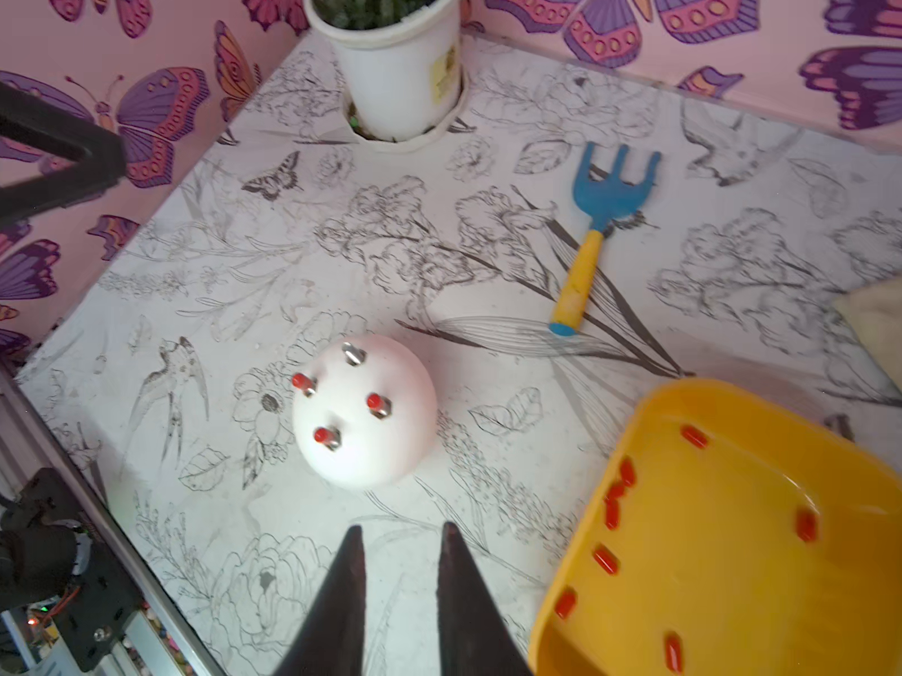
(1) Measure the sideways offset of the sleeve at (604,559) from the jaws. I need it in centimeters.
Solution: 15.9cm to the right or so.
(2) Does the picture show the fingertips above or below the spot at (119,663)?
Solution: The fingertips appear above the spot at (119,663) in the picture.
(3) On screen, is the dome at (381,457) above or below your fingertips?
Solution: In the image, the dome at (381,457) is above the fingertips.
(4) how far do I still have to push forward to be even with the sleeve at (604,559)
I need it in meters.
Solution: 0.130m more.
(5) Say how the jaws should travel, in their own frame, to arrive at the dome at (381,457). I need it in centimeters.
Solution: Measured from the fingertips in the end effector's frame, the dome at (381,457) lies 1.3cm to the left, 10.3cm down and 13.7cm forward.
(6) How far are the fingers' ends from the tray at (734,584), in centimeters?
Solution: roughly 33.0cm
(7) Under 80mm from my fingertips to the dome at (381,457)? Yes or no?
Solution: No
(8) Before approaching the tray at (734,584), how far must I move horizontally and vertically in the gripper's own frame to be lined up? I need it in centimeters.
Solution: It's 24.4cm to the right and 19.1cm down in the gripper's frame.
